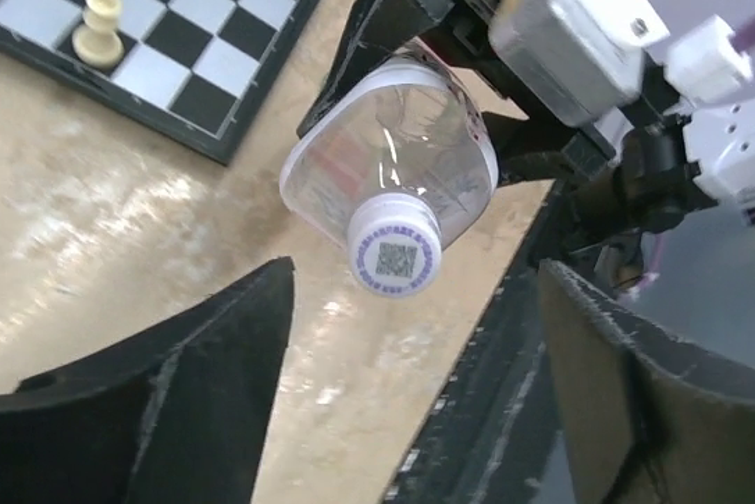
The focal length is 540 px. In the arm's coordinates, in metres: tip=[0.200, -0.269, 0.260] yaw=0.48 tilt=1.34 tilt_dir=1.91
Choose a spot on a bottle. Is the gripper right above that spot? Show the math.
Bottle: at (394, 174)
Where the gripper would land: (373, 291)
Gap right in the image ≈ 0.010 m
Gap up in the image ≈ 0.047 m
Image right, in the arm's axes = (cos(yaw), sin(yaw)) = (cos(0.48), sin(0.48)) = (0.887, 0.462)
Image up, in the arm's axes = (-sin(yaw), cos(yaw)) = (-0.462, 0.887)
Move = gap right × image right + gap up × image up = 0.010 × (0.887, 0.462) + 0.047 × (-0.462, 0.887) = (-0.013, 0.046) m
Goal = tip + move = (0.200, -0.269) + (-0.013, 0.046) = (0.187, -0.223) m
Distance to move = √((-0.013)² + 0.046²) = 0.048 m
Lined up (within 0.02 m)? 0.048 ≥ 0.02, so no
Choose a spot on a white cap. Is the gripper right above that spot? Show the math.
White cap: at (394, 237)
Where the gripper would land: (373, 291)
Gap right in the image ≈ 0.001 m
Gap up in the image ≈ 0.014 m
Image right, in the arm's axes = (cos(yaw), sin(yaw)) = (cos(0.48), sin(0.48)) = (0.887, 0.462)
Image up, in the arm's axes = (-sin(yaw), cos(yaw)) = (-0.462, 0.887)
Move = gap right × image right + gap up × image up = 0.001 × (0.887, 0.462) + 0.014 × (-0.462, 0.887) = (-0.006, 0.013) m
Goal = tip + move = (0.200, -0.269) + (-0.006, 0.013) = (0.194, -0.256) m
Distance to move = √((-0.006)² + 0.013²) = 0.014 m
Lined up (within 0.02 m)? 0.014 < 0.02, so yes
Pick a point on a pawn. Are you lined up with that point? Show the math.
Pawn: at (96, 42)
Where the gripper would land: (373, 291)
Gap right in the image ≈ -0.115 m
Gap up in the image ≈ 0.174 m
Image right, in the arm's axes = (cos(yaw), sin(yaw)) = (cos(0.48), sin(0.48)) = (0.887, 0.462)
Image up, in the arm's axes = (-sin(yaw), cos(yaw)) = (-0.462, 0.887)
Move = gap right × image right + gap up × image up = -0.115 × (0.887, 0.462) + 0.174 × (-0.462, 0.887) = (-0.182, 0.101) m
Goal = tip + move = (0.200, -0.269) + (-0.182, 0.101) = (0.018, -0.168) m
Distance to move = √((-0.182)² + 0.101²) = 0.208 m
Lined up (within 0.02 m)? 0.208 ≥ 0.02, so no
